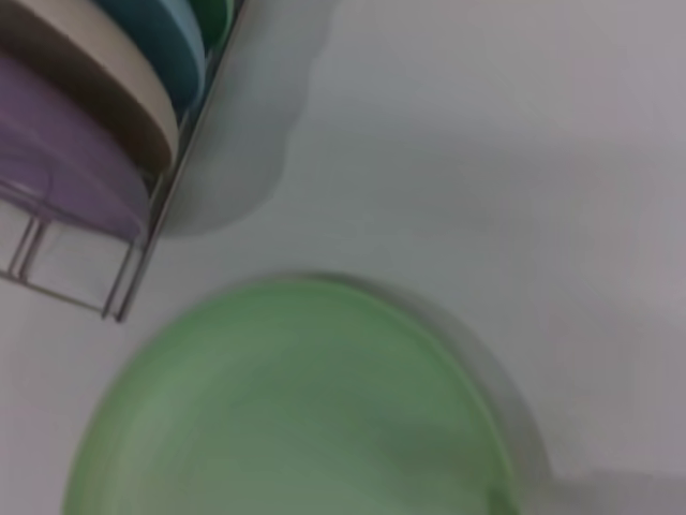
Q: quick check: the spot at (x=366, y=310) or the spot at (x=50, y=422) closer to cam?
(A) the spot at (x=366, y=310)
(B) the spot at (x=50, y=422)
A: (A) the spot at (x=366, y=310)
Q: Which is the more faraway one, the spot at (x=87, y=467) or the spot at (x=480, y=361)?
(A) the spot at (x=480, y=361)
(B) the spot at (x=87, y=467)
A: (B) the spot at (x=87, y=467)
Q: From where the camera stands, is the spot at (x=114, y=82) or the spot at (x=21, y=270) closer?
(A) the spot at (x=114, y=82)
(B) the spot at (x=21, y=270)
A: (A) the spot at (x=114, y=82)
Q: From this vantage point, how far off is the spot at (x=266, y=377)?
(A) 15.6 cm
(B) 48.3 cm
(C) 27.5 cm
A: (C) 27.5 cm
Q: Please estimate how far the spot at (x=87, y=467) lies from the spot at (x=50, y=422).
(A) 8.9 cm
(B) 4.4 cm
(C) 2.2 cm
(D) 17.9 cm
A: (B) 4.4 cm
